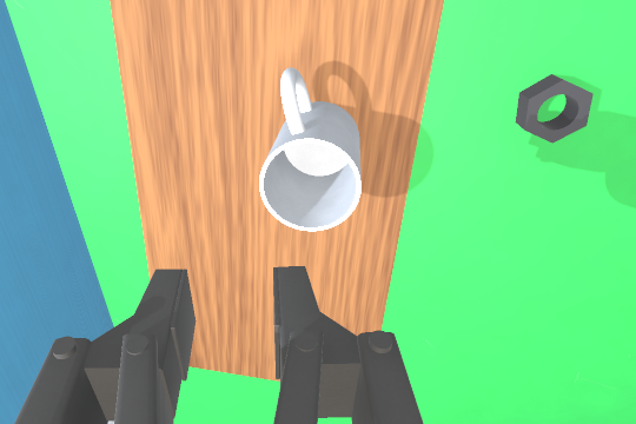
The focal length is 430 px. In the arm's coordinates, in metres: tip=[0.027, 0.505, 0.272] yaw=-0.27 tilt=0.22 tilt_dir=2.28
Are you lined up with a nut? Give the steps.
Nut: pixel (561, 123)
Spot straight below the gripper: (312, 86)
Offset right in the picture ~ 0.178 m
Offset up in the picture ~ -0.021 m
Picture right, in the arm's axes = (cos(yaw), sin(yaw)) = (cos(-0.27), sin(-0.27)) = (0.964, -0.267)
Picture up, in the arm's axes = (-sin(yaw), cos(yaw)) = (0.267, 0.964)
Move = offset right * picture right + offset up * picture up = 0.178 * (0.964, -0.267) + (-0.021) * (0.267, 0.964) = (0.166, -0.068) m
Goal = tip + move = (0.027, 0.505) + (0.166, -0.068) = (0.193, 0.437) m
Length of the move = sqrt(0.166**2 + (-0.068)**2) = 0.179 m
Lined up (within 0.02 m)? 0.179 >= 0.02, so no
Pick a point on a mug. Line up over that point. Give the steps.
Mug: pixel (311, 170)
Spot straight below the gripper: (312, 86)
Offset right in the picture ~ 0.001 m
Offset up in the picture ~ -0.069 m
Picture right, in the arm's axes = (cos(yaw), sin(yaw)) = (cos(-0.27), sin(-0.27)) = (0.964, -0.267)
Picture up, in the arm's axes = (-sin(yaw), cos(yaw)) = (0.267, 0.964)
Move = offset right * picture right + offset up * picture up = 0.001 * (0.964, -0.267) + (-0.069) * (0.267, 0.964) = (-0.017, -0.067) m
Goal = tip + move = (0.027, 0.505) + (-0.017, -0.067) = (0.010, 0.438) m
Length of the move = sqrt((-0.017)**2 + (-0.067)**2) = 0.069 m
Lined up already (within 0.02 m)? 0.069 >= 0.02, so no
